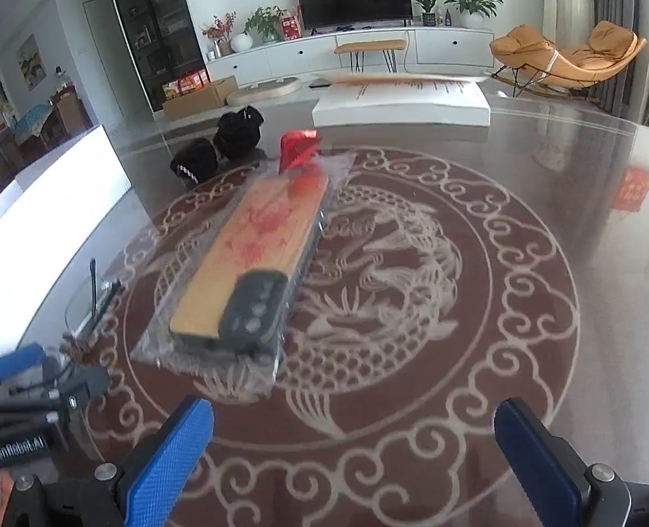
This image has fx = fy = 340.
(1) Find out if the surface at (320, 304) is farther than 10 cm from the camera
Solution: Yep
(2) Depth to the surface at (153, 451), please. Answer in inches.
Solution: 2.8 in
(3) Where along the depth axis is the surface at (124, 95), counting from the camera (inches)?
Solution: 139.3 in
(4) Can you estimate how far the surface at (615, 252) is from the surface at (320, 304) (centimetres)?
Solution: 20.6 cm
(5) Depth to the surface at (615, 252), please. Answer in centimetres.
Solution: 17.0 cm
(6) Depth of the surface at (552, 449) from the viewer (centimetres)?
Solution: 6.4 cm
